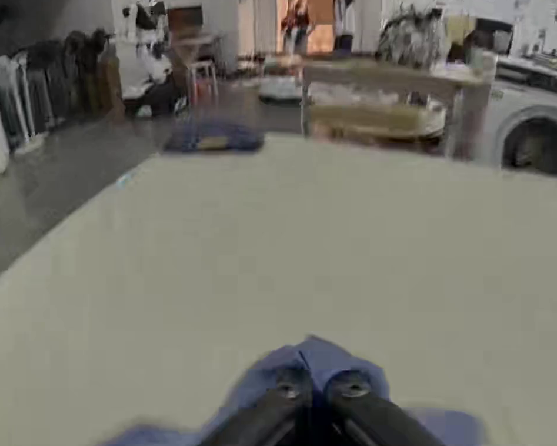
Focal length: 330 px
the point at (444, 89) camera range:
1.32 metres
depth at the point at (99, 32):
3.36 metres
z offset the point at (386, 62) from the point at (253, 144):
0.53 metres
sensor-to-point at (388, 165) distance:
0.82 metres
